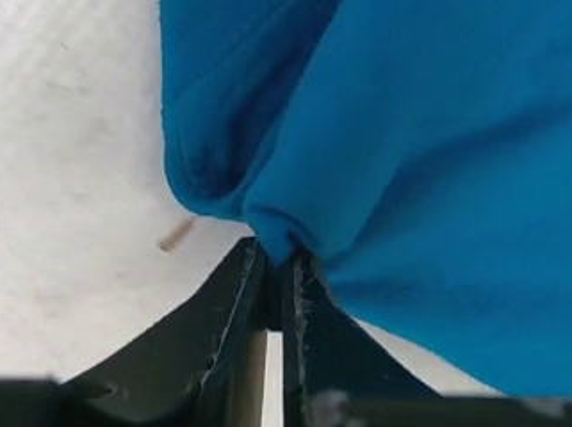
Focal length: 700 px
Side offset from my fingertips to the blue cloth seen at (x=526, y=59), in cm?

5.1 centimeters right or so.

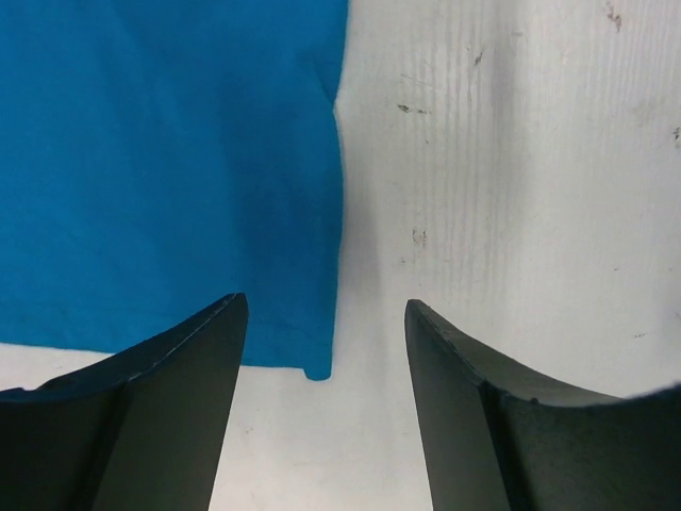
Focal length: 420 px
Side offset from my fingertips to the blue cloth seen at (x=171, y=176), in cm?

6.4 centimeters left or so.

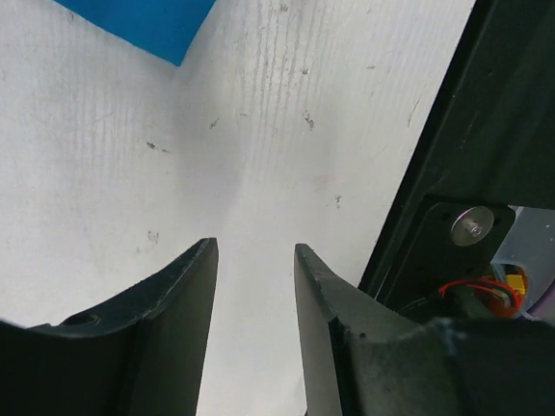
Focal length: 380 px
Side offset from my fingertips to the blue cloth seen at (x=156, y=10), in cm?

4.1 centimeters left or so.

